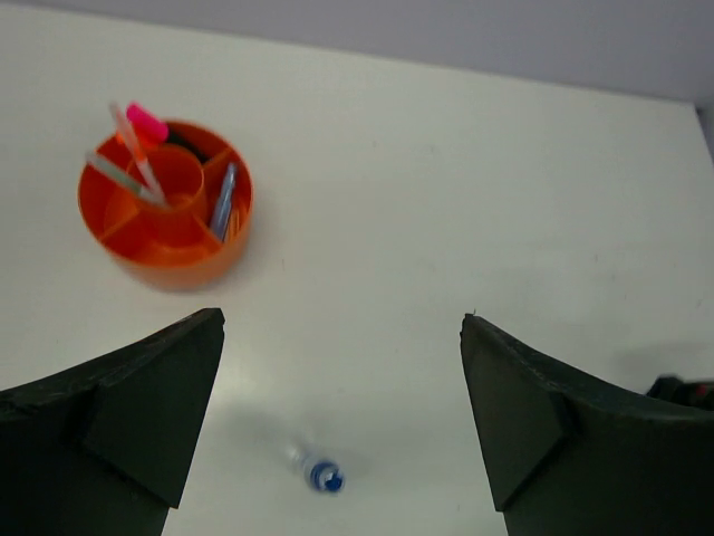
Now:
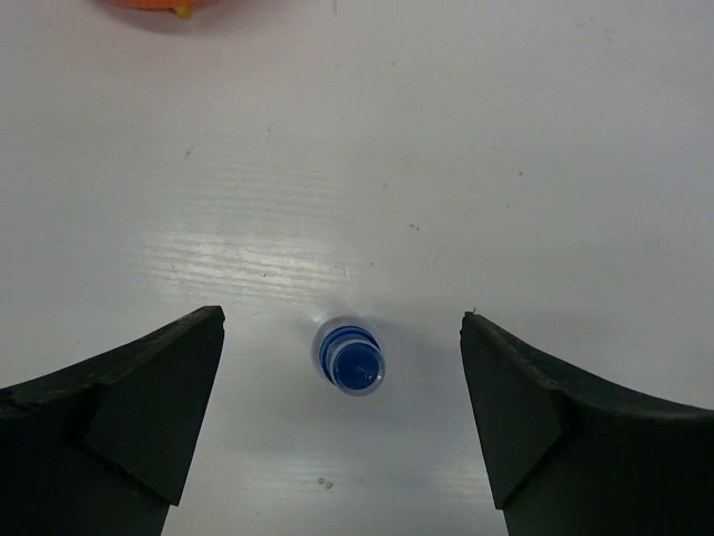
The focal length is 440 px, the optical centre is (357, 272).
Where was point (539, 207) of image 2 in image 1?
[408, 368]
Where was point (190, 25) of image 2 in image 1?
[201, 287]
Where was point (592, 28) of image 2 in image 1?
[423, 264]
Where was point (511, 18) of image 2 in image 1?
[380, 263]
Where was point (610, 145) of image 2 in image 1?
[441, 327]
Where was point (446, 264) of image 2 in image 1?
[362, 409]
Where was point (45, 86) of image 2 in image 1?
[115, 335]
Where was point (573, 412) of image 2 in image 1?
on the gripper
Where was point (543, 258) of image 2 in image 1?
[414, 397]
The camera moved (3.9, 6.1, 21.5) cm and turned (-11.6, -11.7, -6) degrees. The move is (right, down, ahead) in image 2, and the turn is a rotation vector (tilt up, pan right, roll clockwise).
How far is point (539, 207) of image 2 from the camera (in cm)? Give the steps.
In image 1: (408, 368)
Lens distortion: small
Corrected for the turn = (408, 368) rotated by (11.6, 11.7, 6) degrees = (494, 289)
Disparity in y = 289 - 207 = 82 px
Pixels from centre = 289 - 272 = 17 px
Depth = (focal length · move down - pixels from centre · move ahead) / disparity = (440 · 6.1 - 17 · 21.5) / 82 = (2684 - 365.5) / 82 = 2318.5 / 82 = 28.3 cm
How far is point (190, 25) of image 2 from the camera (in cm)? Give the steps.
In image 1: (201, 287)
Lens distortion: small
Corrected for the turn = (201, 287) rotated by (11.6, 11.7, 6) degrees = (299, 187)
Disparity in y = 187 - 25 = 162 px
Pixels from centre = 187 - 272 = -85 px
Depth = (focal length · move down - pixels from centre · move ahead) / disparity = (440 · 6.1 - (-85) · 21.5) / 162 = (2684 - (-1827.5)) / 162 = 4511.5 / 162 = 27.8 cm
